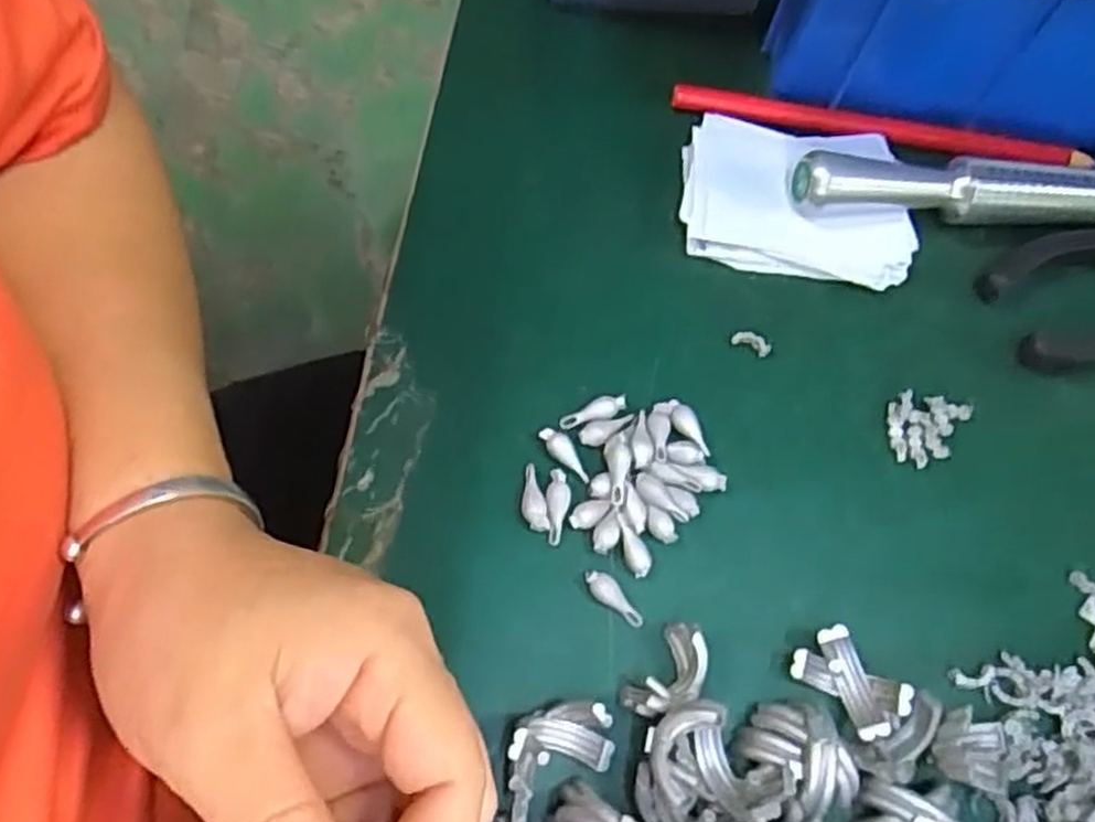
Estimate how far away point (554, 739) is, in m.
0.222
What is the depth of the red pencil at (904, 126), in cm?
32.6
